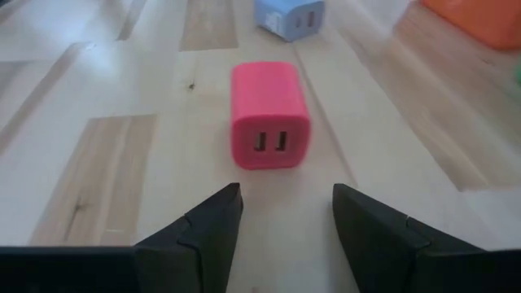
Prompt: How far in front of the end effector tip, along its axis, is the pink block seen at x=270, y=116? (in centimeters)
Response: 0.8

